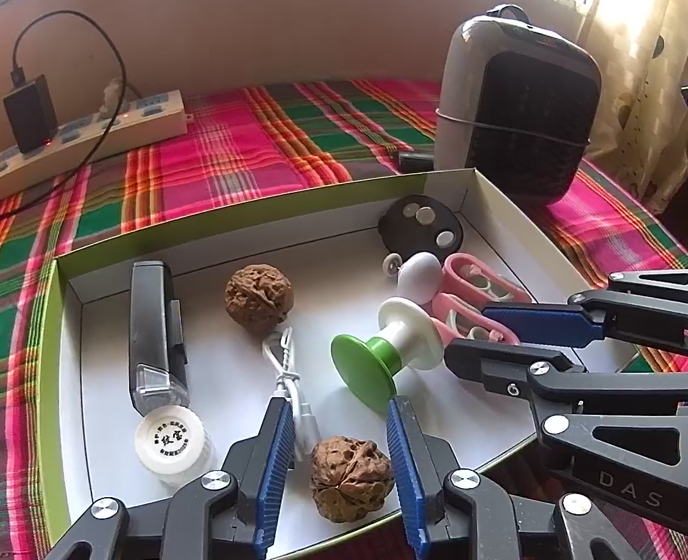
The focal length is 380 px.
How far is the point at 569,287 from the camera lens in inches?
6.65

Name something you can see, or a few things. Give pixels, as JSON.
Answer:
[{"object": "white cable", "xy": [288, 367]}]

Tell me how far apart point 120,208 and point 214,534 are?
22.8 centimetres

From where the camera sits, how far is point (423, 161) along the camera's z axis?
27.5cm

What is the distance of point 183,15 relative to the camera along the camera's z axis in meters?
0.31

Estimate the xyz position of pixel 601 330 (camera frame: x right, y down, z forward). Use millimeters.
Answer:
(103, 18, 123)

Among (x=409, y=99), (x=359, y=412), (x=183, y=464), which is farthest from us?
(x=409, y=99)

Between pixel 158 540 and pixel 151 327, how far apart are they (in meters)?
0.09

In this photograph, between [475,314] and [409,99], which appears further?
[409,99]

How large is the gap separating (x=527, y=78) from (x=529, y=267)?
0.12 meters

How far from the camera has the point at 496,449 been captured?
134 millimetres

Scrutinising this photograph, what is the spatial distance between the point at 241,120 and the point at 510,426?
33.3cm

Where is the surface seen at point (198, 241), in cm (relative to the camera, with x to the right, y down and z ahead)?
(-7.0, -2.0, 17.2)

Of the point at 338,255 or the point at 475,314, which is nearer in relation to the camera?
the point at 475,314

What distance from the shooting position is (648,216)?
1.002 ft

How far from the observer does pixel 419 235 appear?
0.19m

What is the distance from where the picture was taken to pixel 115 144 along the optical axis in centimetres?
27.4

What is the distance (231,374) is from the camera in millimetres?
147
